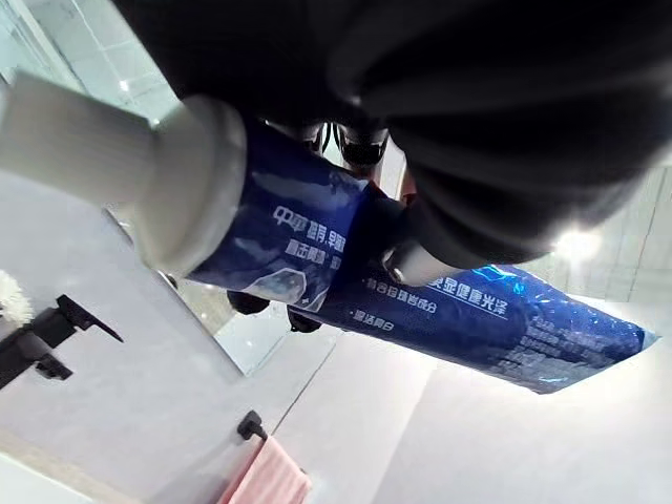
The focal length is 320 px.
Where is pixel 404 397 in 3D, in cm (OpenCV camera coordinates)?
(24.4, 55.6, 129.9)

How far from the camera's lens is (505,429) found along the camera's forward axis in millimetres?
1183

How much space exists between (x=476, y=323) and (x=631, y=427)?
57.19 inches

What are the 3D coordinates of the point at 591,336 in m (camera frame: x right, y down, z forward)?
(0.108, 0.033, 0.139)

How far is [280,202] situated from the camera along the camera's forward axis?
77mm

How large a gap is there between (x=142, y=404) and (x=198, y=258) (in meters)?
0.628

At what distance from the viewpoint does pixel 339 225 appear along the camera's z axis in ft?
0.300

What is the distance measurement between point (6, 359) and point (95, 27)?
46.2 centimetres

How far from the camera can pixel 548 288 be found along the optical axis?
0.131m

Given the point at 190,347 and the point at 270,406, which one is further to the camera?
the point at 270,406

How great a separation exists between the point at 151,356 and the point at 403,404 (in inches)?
40.95

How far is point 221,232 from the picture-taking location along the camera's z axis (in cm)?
7.0

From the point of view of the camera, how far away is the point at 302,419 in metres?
0.903

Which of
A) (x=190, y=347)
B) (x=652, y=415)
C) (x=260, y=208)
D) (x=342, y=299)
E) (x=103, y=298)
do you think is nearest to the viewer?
(x=260, y=208)

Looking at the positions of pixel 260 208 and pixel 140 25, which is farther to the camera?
pixel 260 208

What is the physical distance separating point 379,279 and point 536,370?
89 millimetres

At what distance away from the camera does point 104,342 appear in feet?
1.615

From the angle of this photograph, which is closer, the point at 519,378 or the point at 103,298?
the point at 519,378

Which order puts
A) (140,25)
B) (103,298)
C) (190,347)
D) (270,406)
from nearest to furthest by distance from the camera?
(140,25) < (103,298) < (190,347) < (270,406)

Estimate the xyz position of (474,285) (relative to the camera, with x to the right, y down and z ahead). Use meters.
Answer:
(0.047, 0.008, 0.116)

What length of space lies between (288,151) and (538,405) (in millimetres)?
1475

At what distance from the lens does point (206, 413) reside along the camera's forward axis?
0.657m

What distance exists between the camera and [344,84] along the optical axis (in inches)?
2.40
